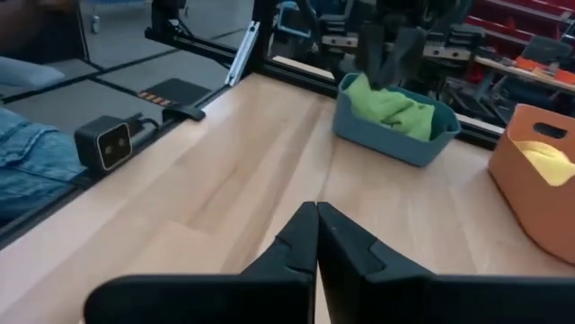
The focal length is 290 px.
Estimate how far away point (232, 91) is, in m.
0.552
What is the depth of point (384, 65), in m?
0.301
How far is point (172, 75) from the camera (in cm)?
235.7
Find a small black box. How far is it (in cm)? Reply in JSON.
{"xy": [111, 140], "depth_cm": 29.8}
